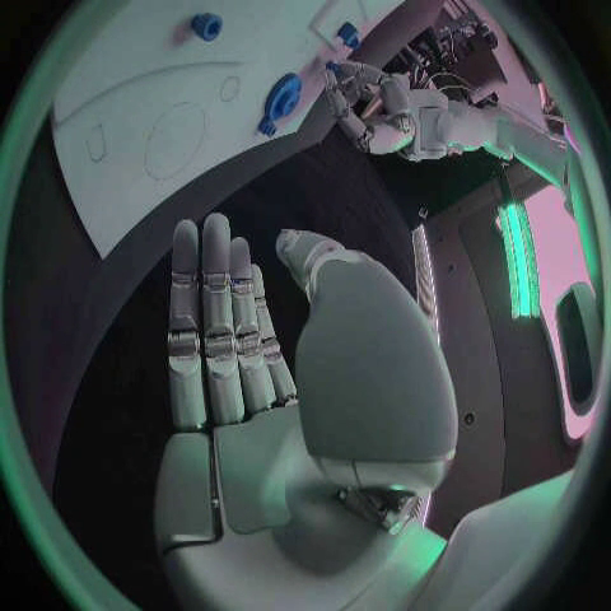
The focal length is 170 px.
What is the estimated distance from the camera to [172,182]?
130mm

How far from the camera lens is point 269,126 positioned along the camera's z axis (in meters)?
0.19

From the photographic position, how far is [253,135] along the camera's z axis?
0.20 meters

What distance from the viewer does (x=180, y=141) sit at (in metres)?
0.10

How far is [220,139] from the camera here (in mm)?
150

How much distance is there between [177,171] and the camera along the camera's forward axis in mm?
126

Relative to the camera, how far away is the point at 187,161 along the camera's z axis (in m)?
0.13
